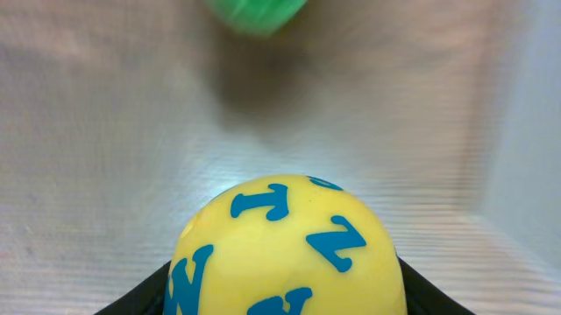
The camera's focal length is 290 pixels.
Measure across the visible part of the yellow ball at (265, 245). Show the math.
Actual size ≈ 5.3 cm
Edges: (177, 245), (392, 245)
Size in the image = 392 - 177 = 215 px
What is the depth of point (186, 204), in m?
0.18
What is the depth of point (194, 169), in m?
0.17
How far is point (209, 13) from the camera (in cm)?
14.7
